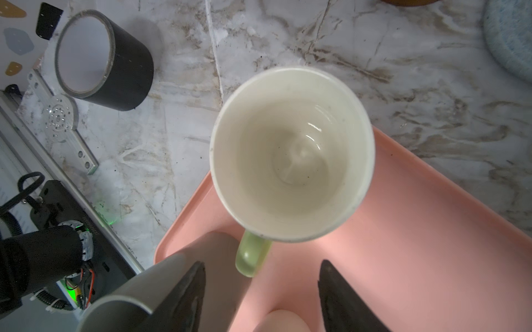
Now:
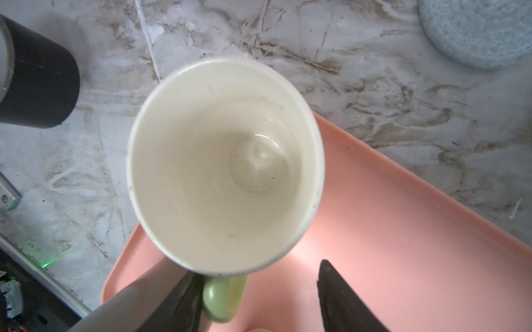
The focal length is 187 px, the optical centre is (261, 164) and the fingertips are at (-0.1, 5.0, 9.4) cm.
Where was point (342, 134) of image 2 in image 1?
[387, 140]
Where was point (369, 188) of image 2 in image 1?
[409, 195]
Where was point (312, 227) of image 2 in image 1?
[346, 223]
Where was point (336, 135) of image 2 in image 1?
[380, 140]
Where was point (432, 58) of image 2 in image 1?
[493, 73]
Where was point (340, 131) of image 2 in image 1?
[385, 137]
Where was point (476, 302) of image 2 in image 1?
out of view
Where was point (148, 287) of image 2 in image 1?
[193, 255]
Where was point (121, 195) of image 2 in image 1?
[177, 173]
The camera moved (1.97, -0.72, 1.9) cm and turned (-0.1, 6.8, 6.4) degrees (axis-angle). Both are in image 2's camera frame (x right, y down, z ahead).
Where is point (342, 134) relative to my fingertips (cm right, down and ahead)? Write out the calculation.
In image 1: (387, 140)
Lens distortion: small, but non-square pixels can throw off triangulation
Depth by eye ≈ 15.8 cm
Right of the camera = (x − centre x) × depth / focal length = (342 − 261) × 15.8 / 187 = 6.8 cm
Down from the camera = (y − centre y) × depth / focal length = (134 − 164) × 15.8 / 187 = -2.5 cm
Offset = (right, down, depth) − fingertips = (6.8, -2.5, 15.8) − (-0.1, 5.0, 9.4) = (6.9, -7.5, 6.4) cm
If I closed now, would that point be between the fingertips? no
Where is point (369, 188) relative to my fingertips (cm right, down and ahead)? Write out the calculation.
In image 1: (409, 195)
Lens distortion: small
With the camera's turn undone = (409, 195) rotated by (0.1, -6.8, -6.4) degrees = (378, 178)
Disparity in y = 178 − 188 = -10 px
Pixels from centre = 178 − 164 = 14 px
Depth = (focal length × move down − pixels from centre × move ahead) / disparity = (187 × (-0.72) − 14 × 1.9) / (-10) = (-134.64 − 26.6) / (-10) = -161.24 / (-10) = 16.1 cm
Right of the camera = (x − centre x) × depth / focal length = (369 − 261) × 16.1 / 187 = 9.3 cm
Down from the camera = (y − centre y) × depth / focal length = (188 − 164) × 16.1 / 187 = 2.1 cm
Offset = (right, down, depth) − fingertips = (9.3, 2.1, 16.1) − (-0.1, 5.0, 9.4) = (9.4, -2.9, 6.7) cm
If I closed now, would that point be between the fingertips? no
